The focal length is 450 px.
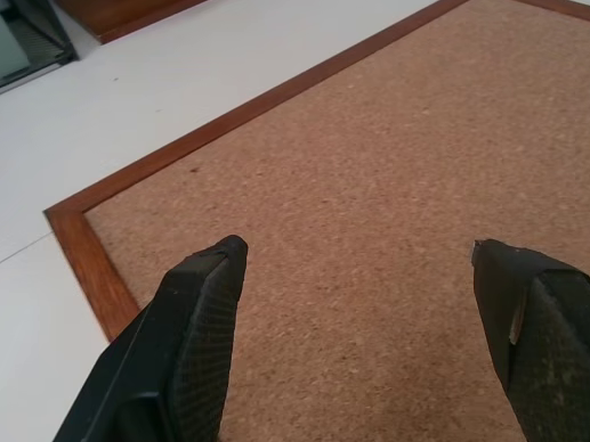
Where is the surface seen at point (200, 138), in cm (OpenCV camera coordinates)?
(-6.1, -5.3, 29.2)

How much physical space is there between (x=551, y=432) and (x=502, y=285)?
2.6 centimetres

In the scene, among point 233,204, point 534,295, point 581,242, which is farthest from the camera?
point 233,204

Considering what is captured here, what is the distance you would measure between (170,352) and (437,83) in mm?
274

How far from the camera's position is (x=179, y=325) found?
0.07 metres

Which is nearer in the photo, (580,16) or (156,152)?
(156,152)

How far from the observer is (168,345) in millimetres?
65

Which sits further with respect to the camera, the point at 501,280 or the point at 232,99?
the point at 232,99

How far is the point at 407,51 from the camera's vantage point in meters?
0.32

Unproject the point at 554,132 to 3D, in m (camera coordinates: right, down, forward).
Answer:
(0.145, -0.050, 0.240)

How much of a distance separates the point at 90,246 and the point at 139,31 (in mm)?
295

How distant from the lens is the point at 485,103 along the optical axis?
267 millimetres

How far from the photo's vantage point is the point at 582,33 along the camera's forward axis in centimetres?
30.2

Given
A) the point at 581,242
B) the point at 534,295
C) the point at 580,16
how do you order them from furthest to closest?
the point at 580,16
the point at 581,242
the point at 534,295

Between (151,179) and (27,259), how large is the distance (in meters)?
0.08

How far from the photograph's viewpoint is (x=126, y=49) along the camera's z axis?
426 mm

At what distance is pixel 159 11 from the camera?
0.46m

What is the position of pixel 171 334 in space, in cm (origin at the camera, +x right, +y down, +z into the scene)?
(-1.8, 1.7, 6.7)

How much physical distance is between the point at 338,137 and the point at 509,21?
182 mm

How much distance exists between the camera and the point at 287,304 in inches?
7.80

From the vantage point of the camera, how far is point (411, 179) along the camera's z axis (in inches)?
9.25

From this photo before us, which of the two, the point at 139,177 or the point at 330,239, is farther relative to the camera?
the point at 139,177

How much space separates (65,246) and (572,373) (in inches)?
9.70
